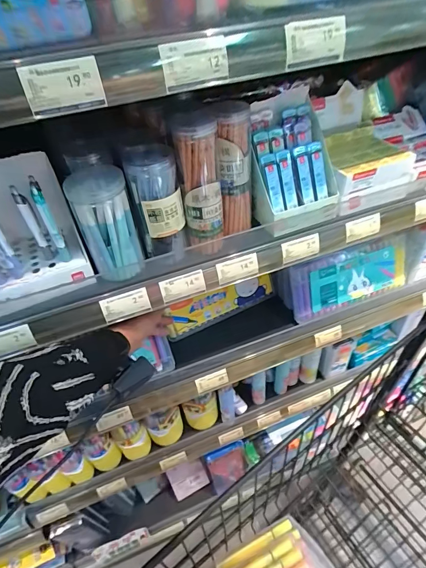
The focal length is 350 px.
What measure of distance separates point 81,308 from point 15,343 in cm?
9.3

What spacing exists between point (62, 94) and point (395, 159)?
48.5 centimetres

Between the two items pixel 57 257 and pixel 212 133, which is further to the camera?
pixel 57 257

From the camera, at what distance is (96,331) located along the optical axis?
1.612ft

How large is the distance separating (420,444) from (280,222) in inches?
18.04

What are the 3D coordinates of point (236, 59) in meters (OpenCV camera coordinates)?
(0.024, -0.228, 0.353)

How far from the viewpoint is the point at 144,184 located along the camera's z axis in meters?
0.421

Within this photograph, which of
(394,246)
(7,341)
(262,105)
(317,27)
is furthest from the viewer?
(394,246)

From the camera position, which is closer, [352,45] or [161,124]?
[352,45]

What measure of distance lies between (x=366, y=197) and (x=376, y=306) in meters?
0.310

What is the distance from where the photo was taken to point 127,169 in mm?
413

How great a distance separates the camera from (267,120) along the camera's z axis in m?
0.515

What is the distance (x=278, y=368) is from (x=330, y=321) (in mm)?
203

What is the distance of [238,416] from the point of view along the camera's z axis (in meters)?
0.867

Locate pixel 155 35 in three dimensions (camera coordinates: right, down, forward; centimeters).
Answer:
(-5.3, -22.7, 31.6)

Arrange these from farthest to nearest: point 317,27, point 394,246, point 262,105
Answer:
point 394,246 → point 262,105 → point 317,27

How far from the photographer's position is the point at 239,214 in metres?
0.516

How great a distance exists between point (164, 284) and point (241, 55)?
11.47 inches

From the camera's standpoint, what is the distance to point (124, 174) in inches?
16.52

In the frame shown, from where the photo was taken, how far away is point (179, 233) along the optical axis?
0.487m

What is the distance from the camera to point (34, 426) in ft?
1.146

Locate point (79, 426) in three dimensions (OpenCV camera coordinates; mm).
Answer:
(-245, 261, 636)

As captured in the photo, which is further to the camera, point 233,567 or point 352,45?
point 233,567
